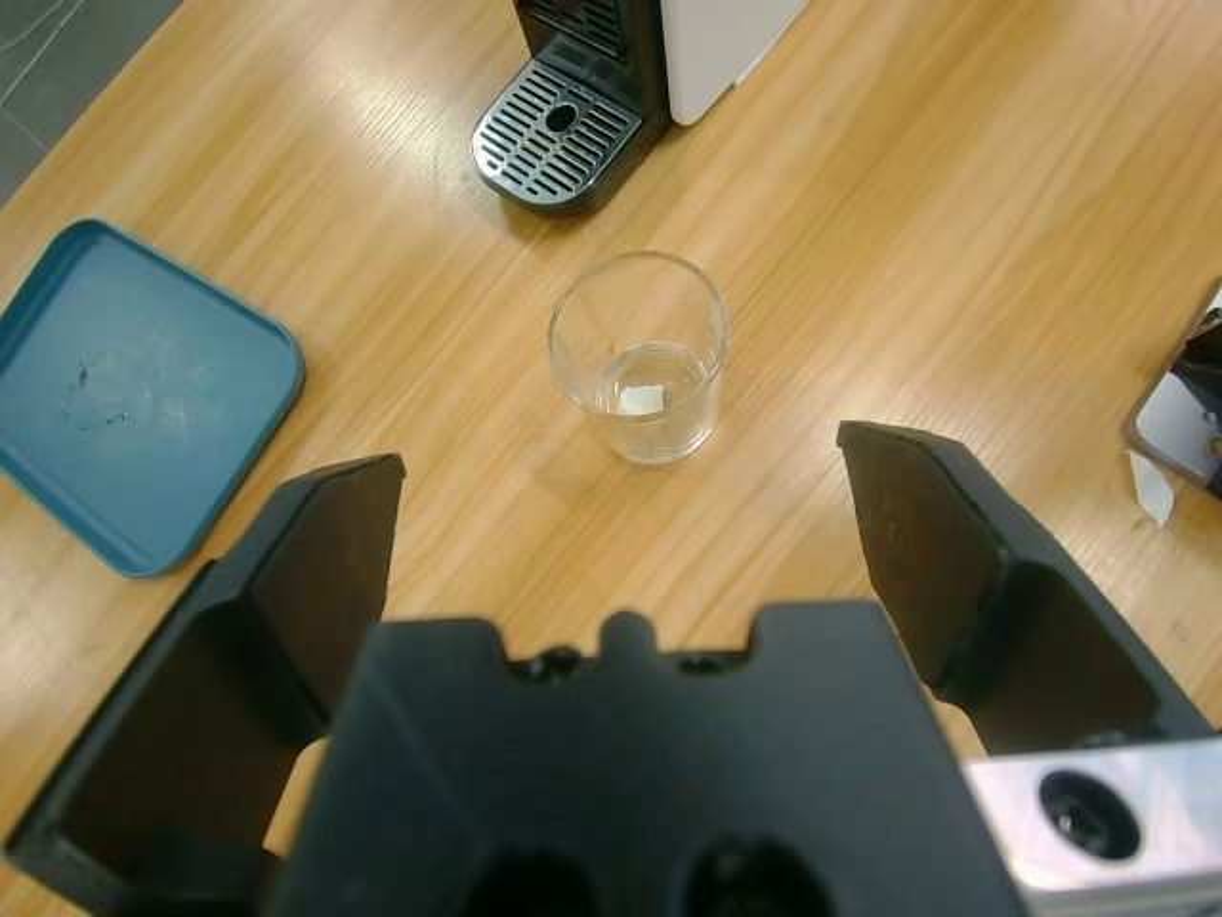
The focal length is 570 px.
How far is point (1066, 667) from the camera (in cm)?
6.9
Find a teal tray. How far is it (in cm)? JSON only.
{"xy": [126, 417], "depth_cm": 35.1}
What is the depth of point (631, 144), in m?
0.31
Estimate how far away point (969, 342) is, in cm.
28.5
